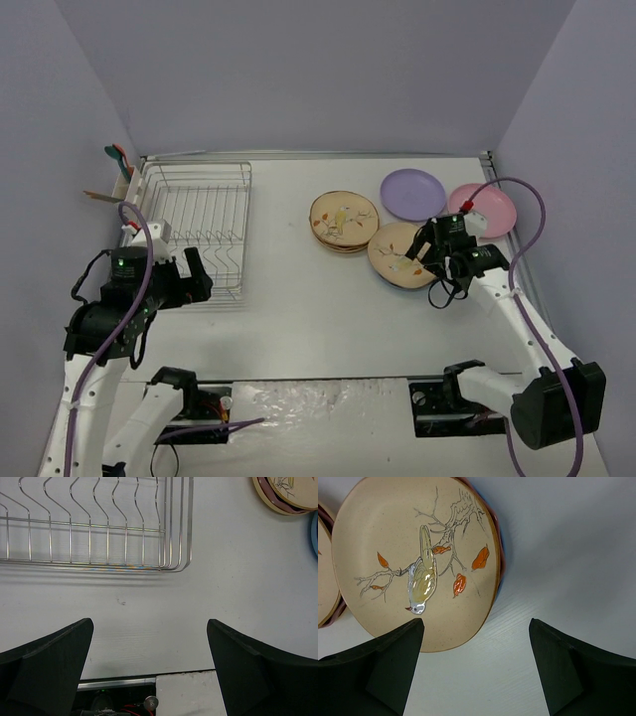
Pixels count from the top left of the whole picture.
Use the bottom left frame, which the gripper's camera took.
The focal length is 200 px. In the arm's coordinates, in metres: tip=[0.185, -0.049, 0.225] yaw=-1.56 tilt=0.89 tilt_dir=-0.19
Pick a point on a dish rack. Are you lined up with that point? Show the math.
Dish rack: pixel (108, 536)
Going straight down, the gripper lands at: (125, 605)
Gap right in the picture ≈ -0.032 m
Gap up in the picture ≈ 0.123 m
Picture right, in the arm's axes = (cos(yaw), sin(yaw)) = (cos(-1.56), sin(-1.56)) = (0.011, -1.000)
Picture up, in the arm's axes = (-sin(yaw), cos(yaw)) = (1.000, 0.011)
Move = gap right * picture right + gap up * picture up = -0.032 * (0.011, -1.000) + 0.123 * (1.000, 0.011) = (0.123, 0.033) m
New position = tip + move = (0.185, -0.049) + (0.123, 0.033) = (0.308, -0.016) m
Distance to move = sqrt(0.123^2 + 0.033^2) = 0.127 m
Lined up (within 0.02 m)? 0.127 >= 0.02, so no
